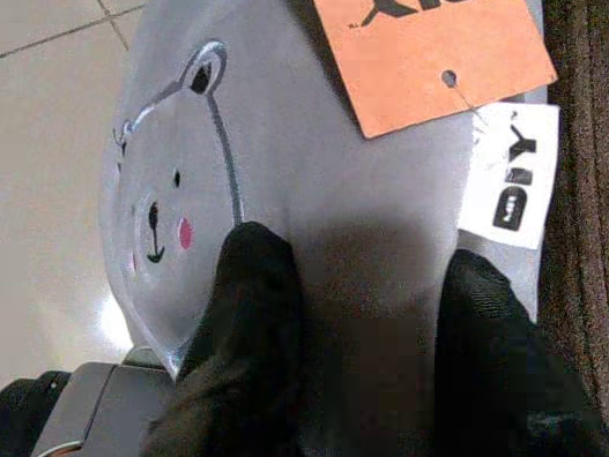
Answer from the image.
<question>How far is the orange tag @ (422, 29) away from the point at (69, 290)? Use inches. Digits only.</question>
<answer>17.1</answer>
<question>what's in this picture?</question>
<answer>A close-up of a grey item with a bear face and shop tags, with two black gripper fingers in front of it.</answer>
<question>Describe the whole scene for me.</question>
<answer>Two dark gripper fingers are up against a soft grey item with a cartoon bear face on it. An orange tag and a white label hang at its right side. Pale floor tiles show on the left and a dark brown surface runs along the right edge.</answer>
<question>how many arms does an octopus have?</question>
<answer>An octopus has eight arms.</answer>
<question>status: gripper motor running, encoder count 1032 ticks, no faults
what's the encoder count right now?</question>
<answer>The encoder count is 1032 ticks.</answer>
